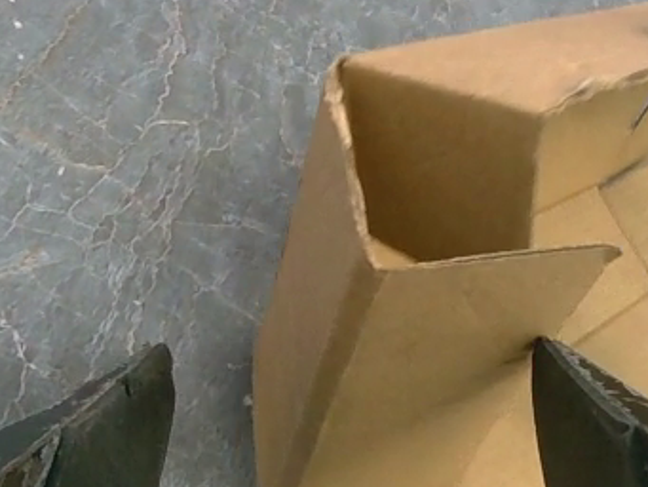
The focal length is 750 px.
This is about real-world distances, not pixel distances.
straight-line distance the spot at pixel x=295, y=436 to the spot at pixel x=86, y=65: 0.145 metres
depth to the spot at pixel x=42, y=465: 0.090 metres
depth of the spot at pixel x=498, y=371: 0.151 metres
the spot at pixel x=483, y=467 camera depth: 0.222 metres
the spot at pixel x=295, y=436 compared to the spot at pixel x=86, y=65, nearer: the spot at pixel x=295, y=436
